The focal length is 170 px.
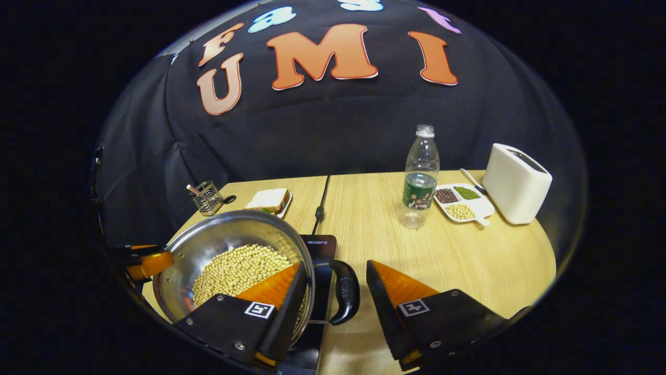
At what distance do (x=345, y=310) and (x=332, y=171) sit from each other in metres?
0.554

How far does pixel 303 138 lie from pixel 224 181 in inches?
18.89

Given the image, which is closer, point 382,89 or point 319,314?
point 319,314

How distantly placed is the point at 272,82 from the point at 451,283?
0.743 metres

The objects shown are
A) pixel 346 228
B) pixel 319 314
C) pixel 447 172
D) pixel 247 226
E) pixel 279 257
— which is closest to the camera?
pixel 319 314

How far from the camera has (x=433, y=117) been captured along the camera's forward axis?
0.464 metres

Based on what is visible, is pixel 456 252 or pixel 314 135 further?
pixel 314 135

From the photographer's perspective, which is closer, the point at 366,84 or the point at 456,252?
the point at 456,252

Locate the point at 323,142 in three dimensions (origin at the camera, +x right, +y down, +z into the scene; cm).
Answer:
(-3.5, -19.0, 55.0)

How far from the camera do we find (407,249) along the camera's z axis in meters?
0.269

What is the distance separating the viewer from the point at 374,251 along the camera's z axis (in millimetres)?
283

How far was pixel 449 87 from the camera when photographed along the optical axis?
1.222ft

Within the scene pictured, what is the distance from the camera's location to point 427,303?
0.200ft

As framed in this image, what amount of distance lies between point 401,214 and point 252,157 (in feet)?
1.880

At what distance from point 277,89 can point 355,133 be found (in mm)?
319

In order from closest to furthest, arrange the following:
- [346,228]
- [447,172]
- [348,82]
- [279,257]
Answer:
1. [279,257]
2. [346,228]
3. [348,82]
4. [447,172]

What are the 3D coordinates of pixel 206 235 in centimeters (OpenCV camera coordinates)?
(-21.2, 8.2, 21.0)

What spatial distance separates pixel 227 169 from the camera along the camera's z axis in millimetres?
642

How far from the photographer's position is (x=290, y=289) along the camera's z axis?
0.094 m

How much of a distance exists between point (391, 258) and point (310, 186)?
35.0 centimetres

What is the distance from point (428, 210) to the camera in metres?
0.283

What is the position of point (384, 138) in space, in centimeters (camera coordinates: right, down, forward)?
(17.7, -20.8, 53.3)

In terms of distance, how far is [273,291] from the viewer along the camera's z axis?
3.50 inches
